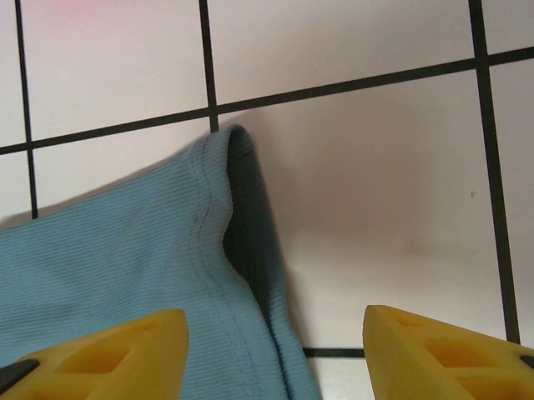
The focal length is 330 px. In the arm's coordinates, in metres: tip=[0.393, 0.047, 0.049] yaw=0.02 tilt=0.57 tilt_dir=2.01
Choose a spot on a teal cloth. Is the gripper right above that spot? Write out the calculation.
Teal cloth: pixel (145, 247)
Going straight down, the gripper lands at: (297, 296)
Error right in the picture ≈ -0.065 m
Error up in the picture ≈ 0.019 m
Picture right, in the arm's axes = (cos(yaw), sin(yaw)) = (cos(0.02), sin(0.02)) = (1.000, 0.020)
Picture up, in the arm's axes = (-sin(yaw), cos(yaw)) = (-0.020, 1.000)
Move = error right × picture right + error up × picture up = -0.065 × (1.000, 0.020) + 0.019 × (-0.020, 1.000) = (-0.065, 0.018) m
Goal = tip + move = (0.393, 0.047) + (-0.065, 0.018) = (0.328, 0.065) m
Distance to move = √((-0.065)² + 0.018²) = 0.067 m
Lined up (within 0.02 m)? 0.067 ≥ 0.02, so no
